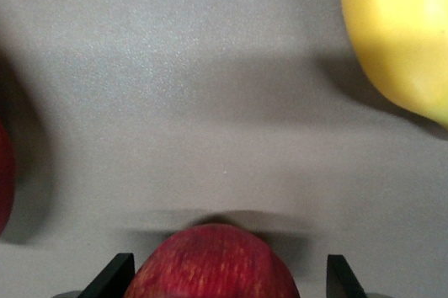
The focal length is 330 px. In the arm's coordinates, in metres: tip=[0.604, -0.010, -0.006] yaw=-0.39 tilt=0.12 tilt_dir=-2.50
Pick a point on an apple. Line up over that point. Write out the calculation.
Apple: at (213, 288)
Going straight down, the gripper lands at: (230, 272)
Gap right in the picture ≈ 0.001 m
Gap up in the picture ≈ 0.025 m, after correcting for the viewing angle (in raw pixels, the point is below the landing spot)
Picture right, in the arm's axes = (cos(yaw), sin(yaw)) = (cos(-0.39), sin(-0.39)) = (0.925, -0.380)
Picture up, in the arm's axes = (-sin(yaw), cos(yaw)) = (0.380, 0.925)
Move = gap right × picture right + gap up × picture up = 0.001 × (0.925, -0.380) + 0.025 × (0.380, 0.925) = (0.010, 0.023) m
New position = tip + move = (0.604, -0.010) + (0.010, 0.023) = (0.614, 0.013) m
Distance to move = √(0.010² + 0.023²) = 0.025 m
Lined up before the move (within 0.02 m)? 0.025 ≥ 0.02, so no
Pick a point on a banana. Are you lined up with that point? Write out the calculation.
Banana: at (404, 0)
Going straight down, the gripper lands at: (230, 272)
Gap right in the picture ≈ 0.064 m
Gap up in the picture ≈ 0.118 m
Picture right, in the arm's axes = (cos(yaw), sin(yaw)) = (cos(-0.39), sin(-0.39)) = (0.925, -0.380)
Picture up, in the arm's axes = (-sin(yaw), cos(yaw)) = (0.380, 0.925)
Move = gap right × picture right + gap up × picture up = 0.064 × (0.925, -0.380) + 0.118 × (0.380, 0.925) = (0.104, 0.085) m
New position = tip + move = (0.604, -0.010) + (0.104, 0.085) = (0.708, 0.075) m
Distance to move = √(0.104² + 0.085²) = 0.134 m
Lined up (within 0.02 m)? 0.134 ≥ 0.02, so no
